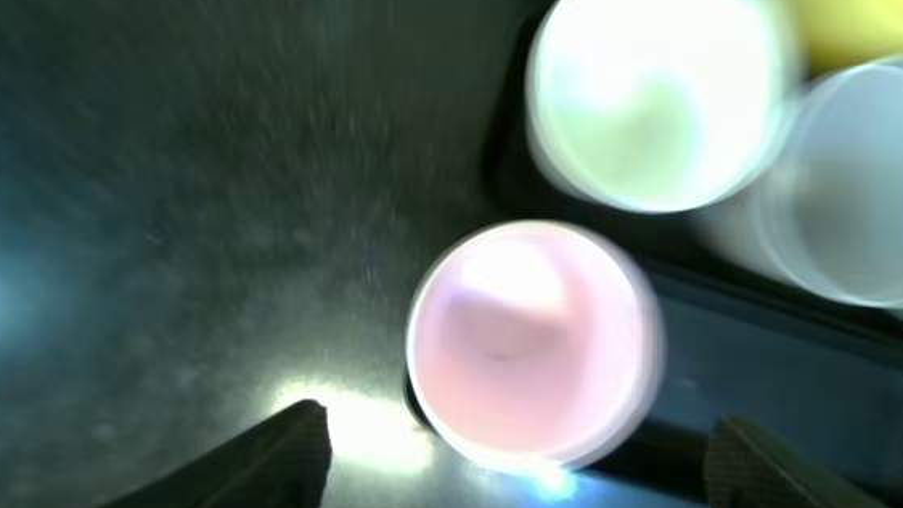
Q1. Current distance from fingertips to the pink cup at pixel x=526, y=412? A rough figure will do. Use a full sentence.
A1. The pink cup lies roughly 9 cm from the fingertips.

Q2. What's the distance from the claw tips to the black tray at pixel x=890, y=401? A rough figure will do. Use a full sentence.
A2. Distance from the claw tips to the black tray at pixel x=890, y=401 is estimated at 27 cm.

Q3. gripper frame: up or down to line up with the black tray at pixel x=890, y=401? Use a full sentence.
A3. In the gripper frame, pointing straight at the black tray at pixel x=890, y=401 requires the gripper to move down.

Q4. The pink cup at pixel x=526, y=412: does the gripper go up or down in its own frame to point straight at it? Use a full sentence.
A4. For pointing at the pink cup at pixel x=526, y=412, the required vertical shift in the end effector's frame is down.

